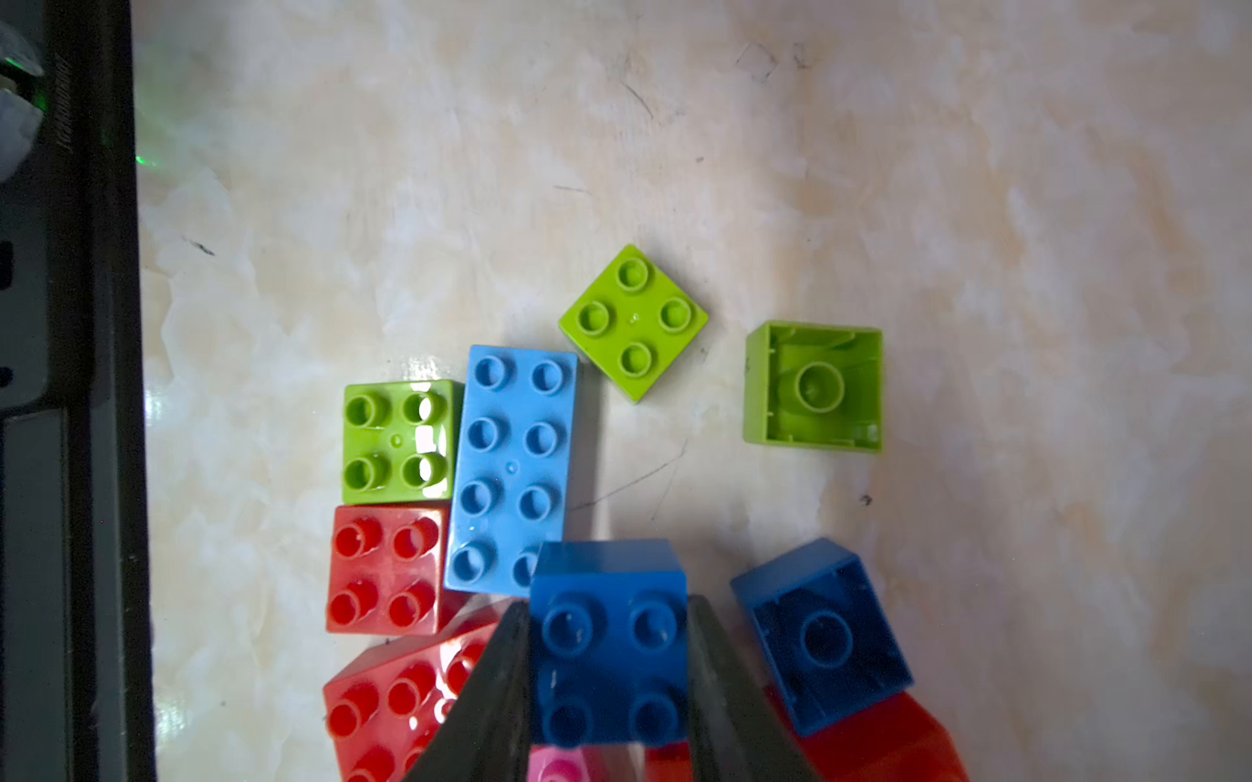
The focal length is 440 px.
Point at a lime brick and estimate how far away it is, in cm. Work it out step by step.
Pixel: (632, 321)
Edge pixels: (595, 364), (671, 280)
Size in pixels = sqrt((671 - 595)**2 + (364 - 280)**2) = 113 px
Actual size ~ 3.1 cm
Depth = focal length * actual size / size in pixels = 440 * 3.1 / 113 = 12.1 cm
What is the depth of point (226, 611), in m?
0.14
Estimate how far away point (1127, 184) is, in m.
0.14
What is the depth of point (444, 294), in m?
0.15
